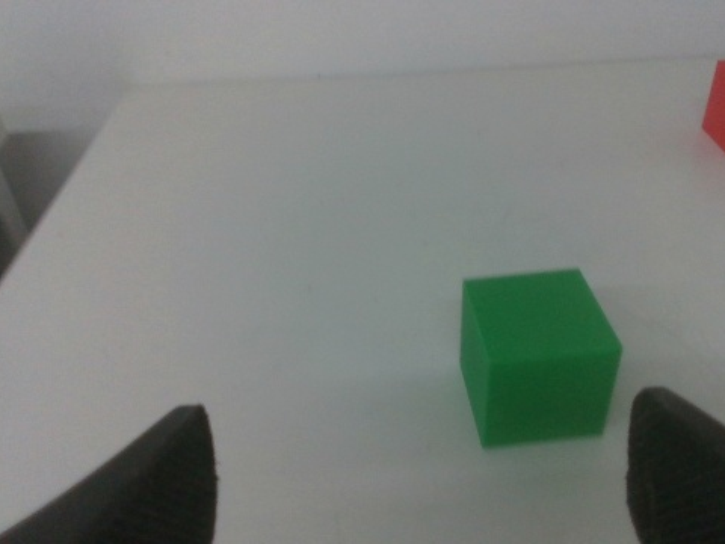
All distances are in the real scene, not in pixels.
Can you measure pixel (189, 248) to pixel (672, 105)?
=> 38 cm.
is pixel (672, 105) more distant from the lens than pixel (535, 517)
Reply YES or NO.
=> YES.
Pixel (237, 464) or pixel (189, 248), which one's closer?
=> Pixel (237, 464).
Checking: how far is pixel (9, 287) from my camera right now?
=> 39 cm.
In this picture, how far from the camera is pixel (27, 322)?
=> 36 cm.
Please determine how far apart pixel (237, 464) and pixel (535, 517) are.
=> 12 cm.
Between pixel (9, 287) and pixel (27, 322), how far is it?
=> 4 cm.
